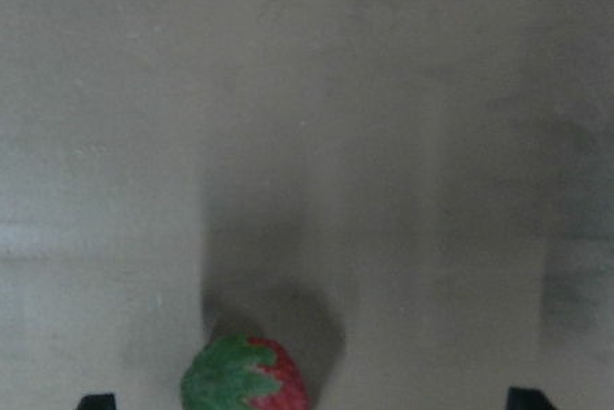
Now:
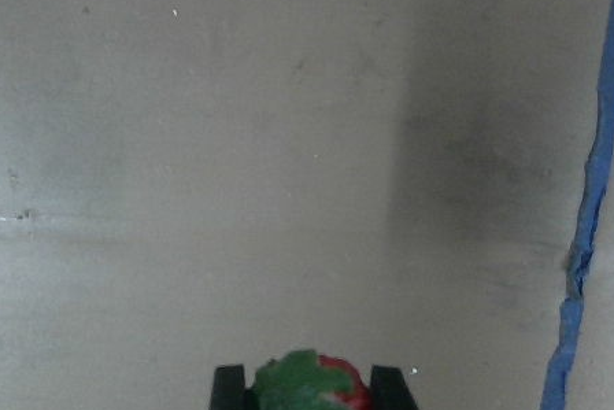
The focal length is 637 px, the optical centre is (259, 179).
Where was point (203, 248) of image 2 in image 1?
[149, 263]
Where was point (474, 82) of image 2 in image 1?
[524, 11]
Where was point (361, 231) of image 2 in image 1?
[370, 230]
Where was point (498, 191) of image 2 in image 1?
[562, 166]
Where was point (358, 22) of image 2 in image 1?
out of view
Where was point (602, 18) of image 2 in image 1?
out of view
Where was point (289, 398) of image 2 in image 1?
moved
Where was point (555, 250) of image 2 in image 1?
out of view
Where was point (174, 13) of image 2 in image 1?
out of view
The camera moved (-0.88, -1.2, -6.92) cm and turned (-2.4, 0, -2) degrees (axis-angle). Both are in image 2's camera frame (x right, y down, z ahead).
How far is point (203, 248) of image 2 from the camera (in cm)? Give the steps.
In image 1: (149, 263)
Lens distortion: small
Without the rotation = (149, 263) rotated by (2.4, 0, 2) degrees = (147, 232)
Disparity in x = 147 − 203 = -56 px
Pixels from centre = 147 − 259 = -112 px
Depth = (focal length × move right − pixels from centre × move ahead) ÷ disparity = (637 × (-0.88) − (-112) × (-6.92)) ÷ (-56) = (-560.56 − 775.04) ÷ (-56) = -1335.6 ÷ (-56) = 23.8 cm
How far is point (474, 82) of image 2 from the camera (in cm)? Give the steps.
In image 1: (524, 11)
Lens distortion: small
Without the rotation = (524, 11) rotated by (2.4, 0, 2) degrees = (533, -8)
Disparity in y = -8 − 82 = -90 px
Pixels from centre = -8 − 179 = -187 px
Depth = (focal length × move down − pixels from centre × move ahead) ÷ disparity = (637 × (-1.2) − (-187) × (-6.92)) ÷ (-90) = (-764.4 − 1294.04) ÷ (-90) = -2058.44 ÷ (-90) = 22.9 cm
